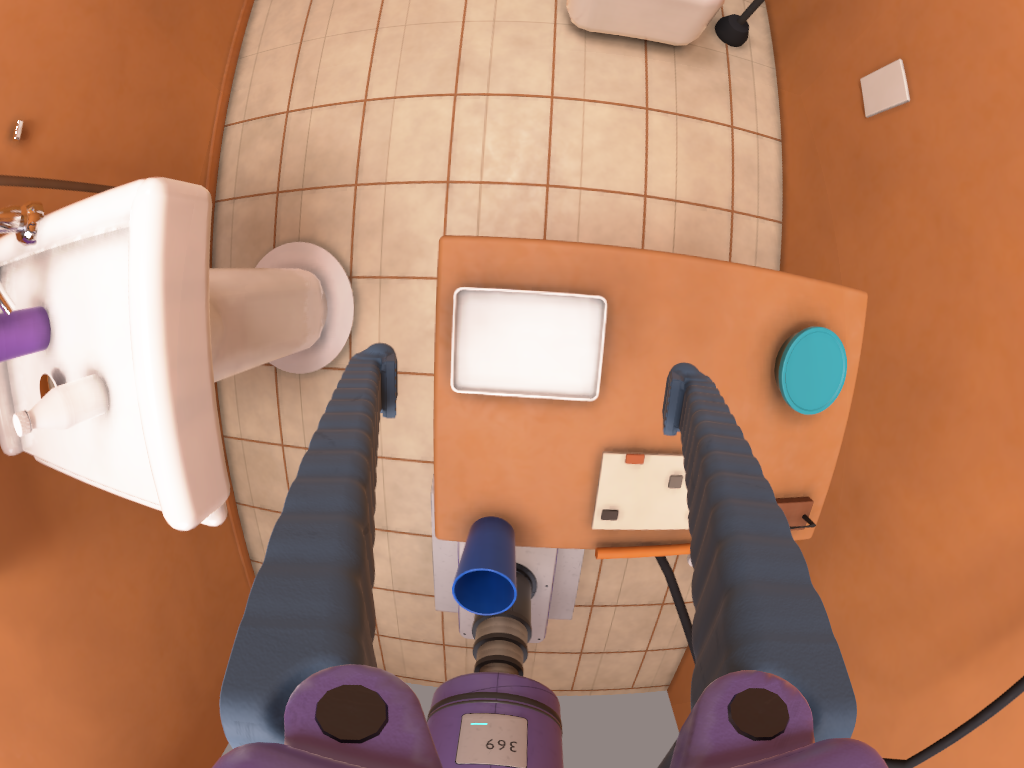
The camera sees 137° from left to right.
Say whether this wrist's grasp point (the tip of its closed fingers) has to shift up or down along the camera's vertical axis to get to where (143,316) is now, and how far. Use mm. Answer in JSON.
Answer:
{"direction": "up", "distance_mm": 75}

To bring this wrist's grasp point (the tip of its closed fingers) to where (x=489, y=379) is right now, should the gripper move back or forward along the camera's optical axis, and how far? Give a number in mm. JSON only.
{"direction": "forward", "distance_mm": 194}

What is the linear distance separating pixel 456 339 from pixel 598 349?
0.163 meters

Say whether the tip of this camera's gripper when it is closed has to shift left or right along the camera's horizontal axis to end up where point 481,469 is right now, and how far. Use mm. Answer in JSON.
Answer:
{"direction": "left", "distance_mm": 52}

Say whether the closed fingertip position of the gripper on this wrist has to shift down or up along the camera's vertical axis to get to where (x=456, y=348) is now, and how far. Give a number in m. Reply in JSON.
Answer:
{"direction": "up", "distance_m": 0.041}

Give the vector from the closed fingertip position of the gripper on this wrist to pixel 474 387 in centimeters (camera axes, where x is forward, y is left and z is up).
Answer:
(19.5, 5.8, -0.4)

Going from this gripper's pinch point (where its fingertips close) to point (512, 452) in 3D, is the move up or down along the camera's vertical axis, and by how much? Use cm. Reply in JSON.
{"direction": "down", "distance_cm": 8.4}

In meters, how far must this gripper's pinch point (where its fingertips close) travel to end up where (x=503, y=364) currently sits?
0.192

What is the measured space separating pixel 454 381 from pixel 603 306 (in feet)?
0.626

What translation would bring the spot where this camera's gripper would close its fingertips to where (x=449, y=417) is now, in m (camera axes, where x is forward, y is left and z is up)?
(0.209, 0.090, -0.041)

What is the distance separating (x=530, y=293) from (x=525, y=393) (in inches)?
4.48

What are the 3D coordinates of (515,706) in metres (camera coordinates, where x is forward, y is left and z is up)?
(0.659, -0.007, -0.621)

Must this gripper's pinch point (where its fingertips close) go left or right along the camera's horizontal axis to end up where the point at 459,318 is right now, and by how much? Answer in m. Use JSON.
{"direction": "left", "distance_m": 0.074}

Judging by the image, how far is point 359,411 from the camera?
0.170 meters

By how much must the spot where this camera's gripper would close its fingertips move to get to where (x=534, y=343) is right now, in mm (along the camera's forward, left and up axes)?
(182, -11, 46)

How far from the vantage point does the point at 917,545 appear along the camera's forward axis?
0.550 meters

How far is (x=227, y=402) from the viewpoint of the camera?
137.8cm

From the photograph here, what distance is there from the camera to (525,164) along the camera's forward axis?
1164 millimetres

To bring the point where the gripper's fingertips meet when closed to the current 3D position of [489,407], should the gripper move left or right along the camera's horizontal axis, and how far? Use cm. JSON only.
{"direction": "left", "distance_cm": 4.1}

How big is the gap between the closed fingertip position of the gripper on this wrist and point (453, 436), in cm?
24.0
